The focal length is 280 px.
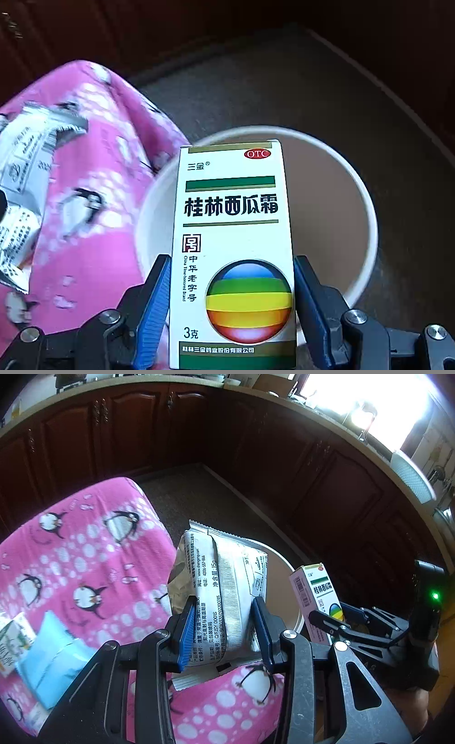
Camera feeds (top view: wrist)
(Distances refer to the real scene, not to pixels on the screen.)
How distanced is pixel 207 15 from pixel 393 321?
132.8cm

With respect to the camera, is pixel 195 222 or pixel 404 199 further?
pixel 404 199

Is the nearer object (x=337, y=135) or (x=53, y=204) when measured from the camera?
(x=53, y=204)

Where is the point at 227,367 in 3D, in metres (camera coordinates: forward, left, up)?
(0.088, 0.000, -0.067)

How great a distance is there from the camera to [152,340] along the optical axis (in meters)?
0.079

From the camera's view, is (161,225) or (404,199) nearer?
(161,225)

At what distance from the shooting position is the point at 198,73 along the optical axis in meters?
1.249

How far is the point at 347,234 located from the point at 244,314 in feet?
0.854

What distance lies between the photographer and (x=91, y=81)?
1.060ft

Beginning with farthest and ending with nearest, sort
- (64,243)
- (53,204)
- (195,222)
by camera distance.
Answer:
(53,204), (64,243), (195,222)

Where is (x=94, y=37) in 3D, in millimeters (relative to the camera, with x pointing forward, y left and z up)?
(976, 557, 622)

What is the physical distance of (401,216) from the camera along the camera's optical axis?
2.293ft

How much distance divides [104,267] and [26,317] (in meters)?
0.100

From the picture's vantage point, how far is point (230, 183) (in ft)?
0.408

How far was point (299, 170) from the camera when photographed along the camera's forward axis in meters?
0.373

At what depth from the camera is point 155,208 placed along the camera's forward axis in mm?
331

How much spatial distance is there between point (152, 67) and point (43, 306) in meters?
1.227

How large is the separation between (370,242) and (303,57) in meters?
1.141

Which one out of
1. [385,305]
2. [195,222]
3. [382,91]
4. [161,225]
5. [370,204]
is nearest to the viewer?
[195,222]

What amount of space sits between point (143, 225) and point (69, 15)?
41.54 inches

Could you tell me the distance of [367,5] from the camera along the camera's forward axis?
0.762 metres

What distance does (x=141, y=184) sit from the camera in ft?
1.170

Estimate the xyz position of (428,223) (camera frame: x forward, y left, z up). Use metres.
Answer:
(0.665, -0.586, -0.108)
